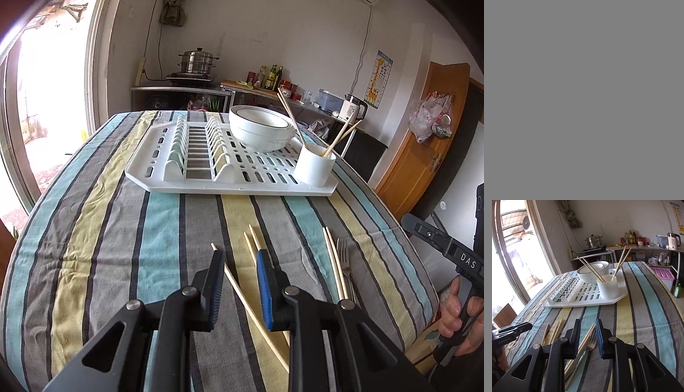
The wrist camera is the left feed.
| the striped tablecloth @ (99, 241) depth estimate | 6.6 inches. |
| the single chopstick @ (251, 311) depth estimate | 6.0 inches. |
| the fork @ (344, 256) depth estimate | 8.9 inches. |
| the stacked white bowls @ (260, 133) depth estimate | 12.9 inches. |
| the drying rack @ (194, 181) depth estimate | 10.4 inches. |
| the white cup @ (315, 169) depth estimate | 11.9 inches. |
